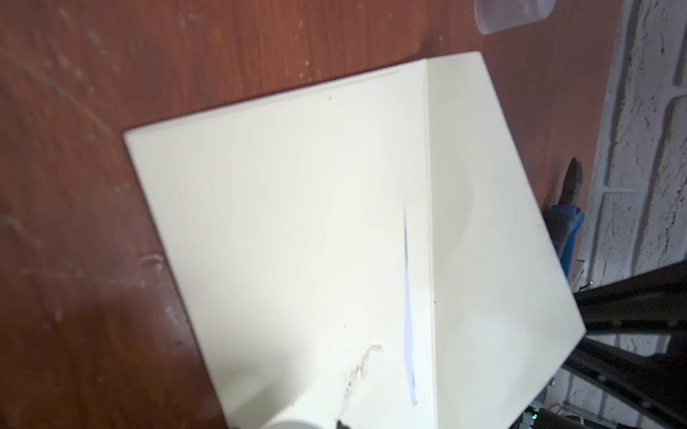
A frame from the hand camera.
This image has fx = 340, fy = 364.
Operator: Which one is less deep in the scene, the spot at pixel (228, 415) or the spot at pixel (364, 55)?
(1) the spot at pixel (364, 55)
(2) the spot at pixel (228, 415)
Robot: 2
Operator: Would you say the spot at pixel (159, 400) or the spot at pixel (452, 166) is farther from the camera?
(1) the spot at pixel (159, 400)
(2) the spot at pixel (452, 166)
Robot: 2
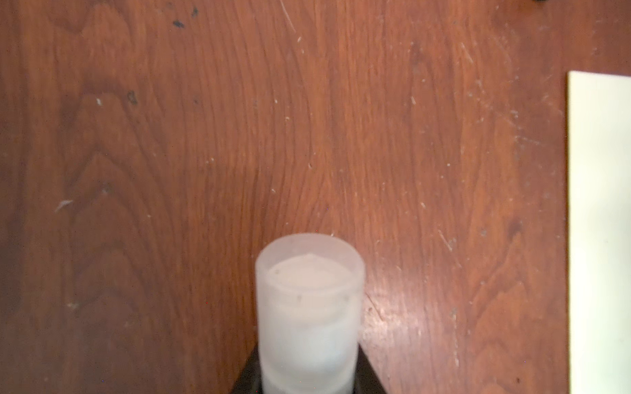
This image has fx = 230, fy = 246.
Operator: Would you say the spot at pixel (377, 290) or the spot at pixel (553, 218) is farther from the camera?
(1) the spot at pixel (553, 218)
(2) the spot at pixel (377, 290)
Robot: 1
